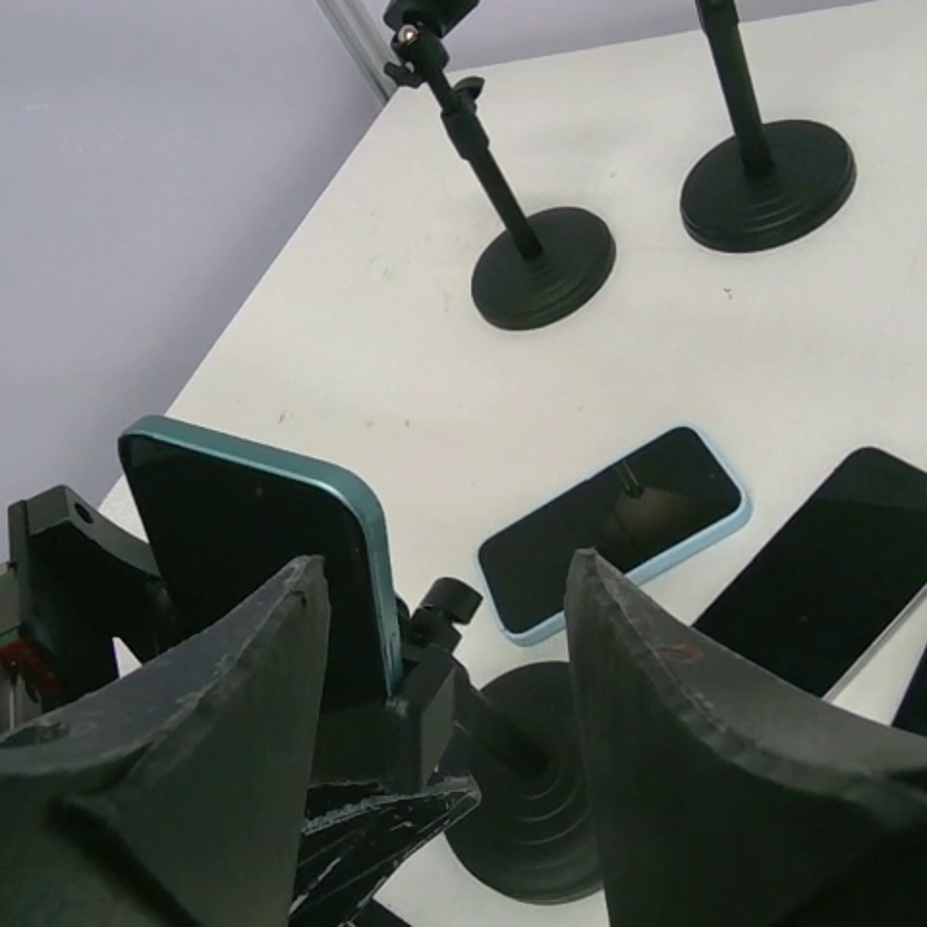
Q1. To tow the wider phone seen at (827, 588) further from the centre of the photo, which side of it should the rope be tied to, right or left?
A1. Right

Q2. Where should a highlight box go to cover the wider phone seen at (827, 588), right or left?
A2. Right

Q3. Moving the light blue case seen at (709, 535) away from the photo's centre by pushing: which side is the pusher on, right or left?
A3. Left

